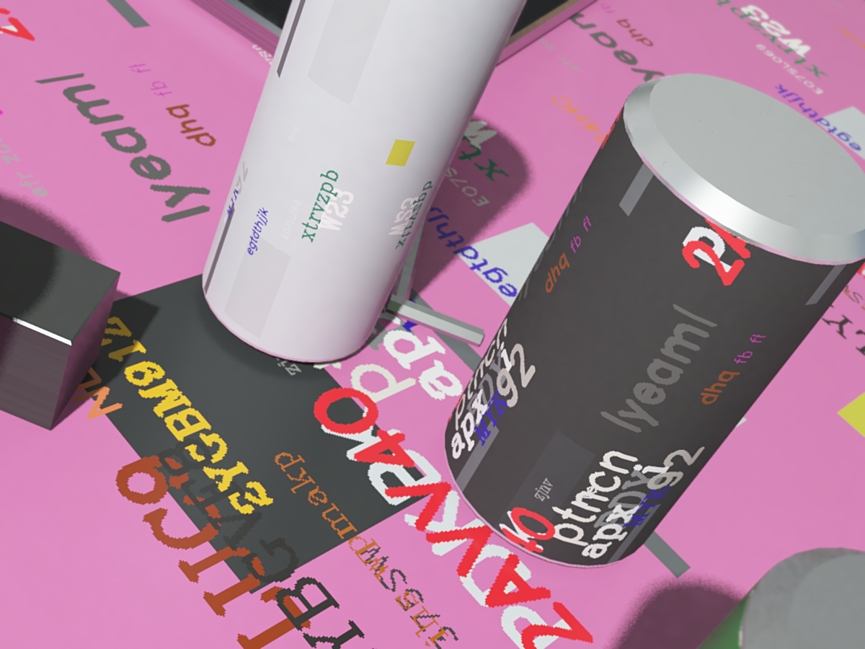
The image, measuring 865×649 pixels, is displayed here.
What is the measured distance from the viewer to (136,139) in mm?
404

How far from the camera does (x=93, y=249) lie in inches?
14.17

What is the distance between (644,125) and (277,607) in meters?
0.141

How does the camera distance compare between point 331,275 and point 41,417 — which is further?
point 331,275

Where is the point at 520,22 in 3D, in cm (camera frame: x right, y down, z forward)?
(3.9, -13.2, 54.2)

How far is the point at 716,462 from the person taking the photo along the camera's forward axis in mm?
394

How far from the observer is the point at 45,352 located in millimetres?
291

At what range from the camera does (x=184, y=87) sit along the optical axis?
435 mm

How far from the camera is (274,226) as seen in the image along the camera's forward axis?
325 millimetres

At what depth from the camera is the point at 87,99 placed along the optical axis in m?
0.410

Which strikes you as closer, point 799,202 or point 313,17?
point 799,202

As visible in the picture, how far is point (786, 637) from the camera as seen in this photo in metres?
0.158

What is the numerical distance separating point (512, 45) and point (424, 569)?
28.2cm

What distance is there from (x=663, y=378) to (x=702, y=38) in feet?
1.279

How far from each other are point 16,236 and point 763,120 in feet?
0.603

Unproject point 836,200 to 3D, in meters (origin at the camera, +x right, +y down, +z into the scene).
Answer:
(0.091, -0.028, 0.278)
